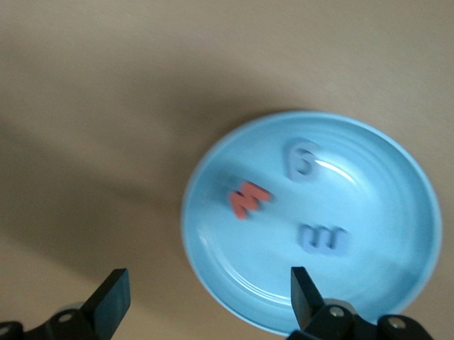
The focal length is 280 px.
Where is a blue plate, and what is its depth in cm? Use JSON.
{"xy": [403, 205], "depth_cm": 21.3}
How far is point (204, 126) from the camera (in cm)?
23.6
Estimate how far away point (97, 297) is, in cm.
11.8
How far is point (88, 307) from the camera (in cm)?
11.4
